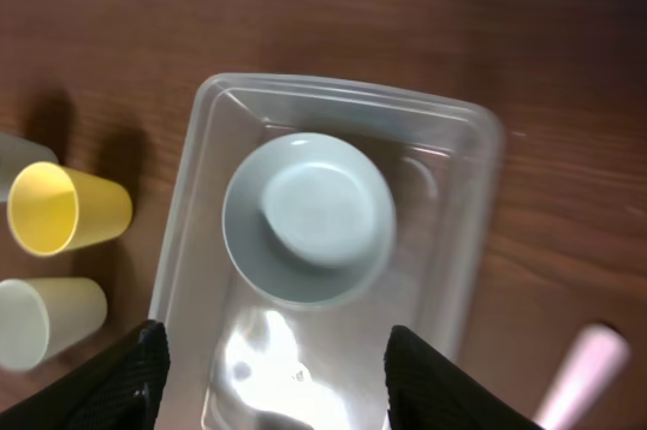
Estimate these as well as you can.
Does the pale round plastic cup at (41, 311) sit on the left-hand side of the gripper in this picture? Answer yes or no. yes
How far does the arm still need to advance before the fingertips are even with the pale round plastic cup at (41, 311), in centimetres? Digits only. 20
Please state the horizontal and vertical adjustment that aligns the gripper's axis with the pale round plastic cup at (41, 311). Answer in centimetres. 20 left, 15 down
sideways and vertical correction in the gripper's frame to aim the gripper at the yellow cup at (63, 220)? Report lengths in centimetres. 19 left, 8 down
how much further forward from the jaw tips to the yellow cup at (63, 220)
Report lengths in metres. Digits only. 0.24
